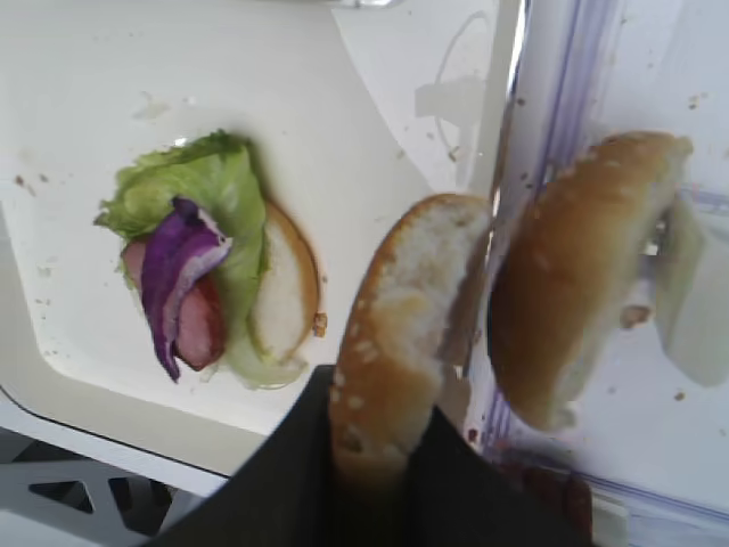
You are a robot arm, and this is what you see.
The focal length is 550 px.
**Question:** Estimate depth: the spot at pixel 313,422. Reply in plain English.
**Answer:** The depth of the spot at pixel 313,422 is 9.1 cm.

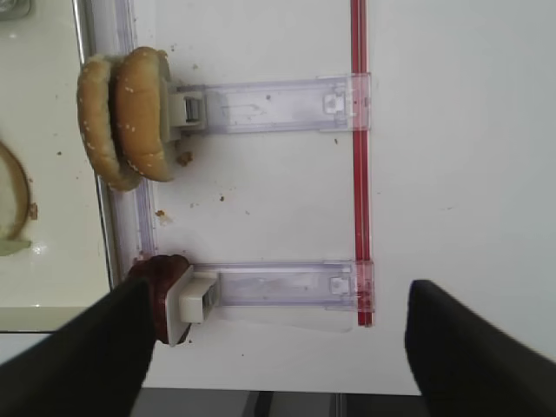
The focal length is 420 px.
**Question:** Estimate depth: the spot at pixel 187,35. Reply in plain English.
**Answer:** The depth of the spot at pixel 187,35 is 30.0 cm.

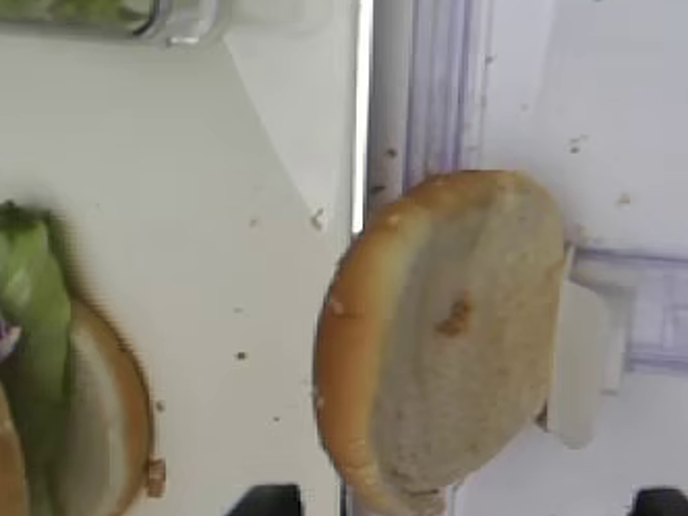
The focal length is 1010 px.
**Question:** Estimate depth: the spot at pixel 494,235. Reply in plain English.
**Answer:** The depth of the spot at pixel 494,235 is 24.3 cm.

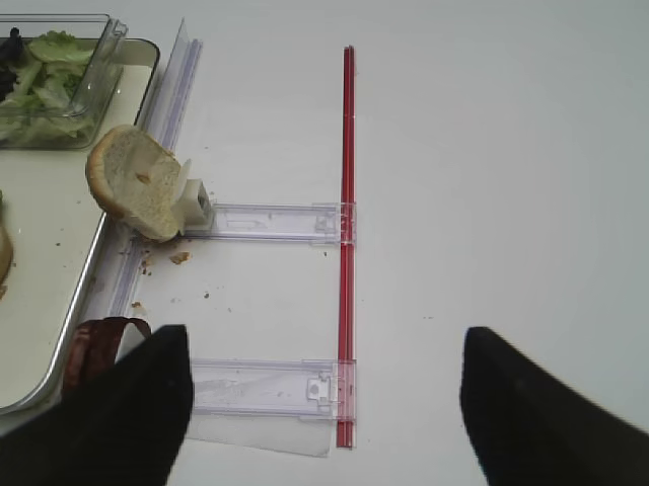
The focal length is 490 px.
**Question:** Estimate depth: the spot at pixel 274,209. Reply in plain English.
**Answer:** The depth of the spot at pixel 274,209 is 41.2 cm.

